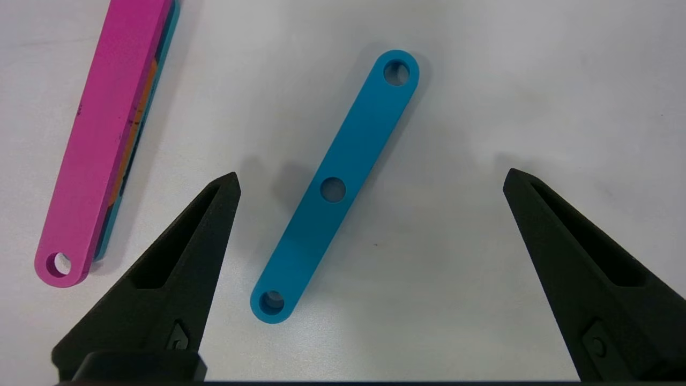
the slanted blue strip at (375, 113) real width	1.8cm
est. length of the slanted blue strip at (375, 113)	11.8cm
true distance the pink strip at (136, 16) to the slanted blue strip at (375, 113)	9.5cm
